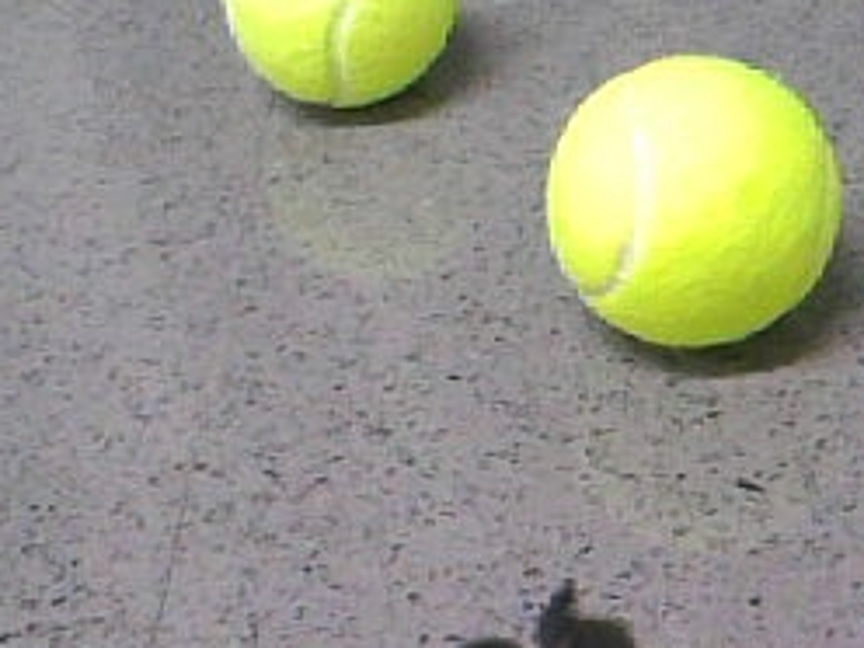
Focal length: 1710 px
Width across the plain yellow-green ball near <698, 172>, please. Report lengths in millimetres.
65 millimetres
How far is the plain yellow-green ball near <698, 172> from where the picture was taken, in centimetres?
36.7 centimetres
